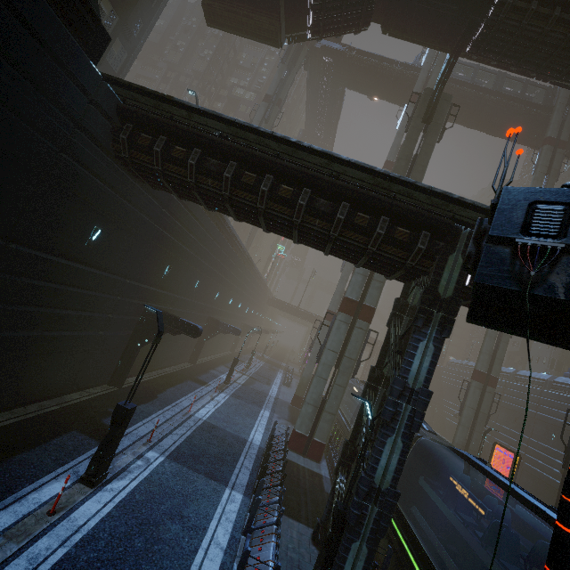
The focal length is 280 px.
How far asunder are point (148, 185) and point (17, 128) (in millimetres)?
4737

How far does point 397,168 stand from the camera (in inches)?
798

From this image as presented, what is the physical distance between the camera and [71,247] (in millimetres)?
10711

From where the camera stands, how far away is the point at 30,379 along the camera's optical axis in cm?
1125

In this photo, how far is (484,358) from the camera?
91.5ft

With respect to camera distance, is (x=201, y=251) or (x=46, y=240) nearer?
(x=46, y=240)

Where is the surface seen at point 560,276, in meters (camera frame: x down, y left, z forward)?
(-0.09, -2.78, 2.88)

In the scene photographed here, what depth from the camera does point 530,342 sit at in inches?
2372

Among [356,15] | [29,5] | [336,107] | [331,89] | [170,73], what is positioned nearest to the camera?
[29,5]

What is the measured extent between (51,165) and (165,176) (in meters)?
3.28

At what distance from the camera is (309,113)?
1889 inches

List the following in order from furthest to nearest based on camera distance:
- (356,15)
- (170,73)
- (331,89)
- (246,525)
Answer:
(170,73)
(331,89)
(356,15)
(246,525)

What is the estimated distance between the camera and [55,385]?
12.6m

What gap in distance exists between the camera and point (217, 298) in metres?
30.1

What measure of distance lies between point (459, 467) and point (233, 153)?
1534cm

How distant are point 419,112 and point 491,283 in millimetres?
23074

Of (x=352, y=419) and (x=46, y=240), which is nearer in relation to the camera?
(x=46, y=240)

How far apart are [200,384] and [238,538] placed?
48.9 ft

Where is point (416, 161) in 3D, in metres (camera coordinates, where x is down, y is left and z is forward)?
(-8.81, -9.38, 20.36)

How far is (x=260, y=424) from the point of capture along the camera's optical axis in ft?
64.9

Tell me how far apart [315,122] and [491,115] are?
25460 millimetres

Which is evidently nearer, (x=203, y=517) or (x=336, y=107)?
(x=203, y=517)

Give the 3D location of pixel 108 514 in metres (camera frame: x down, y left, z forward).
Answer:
(6.52, 5.03, 8.10)
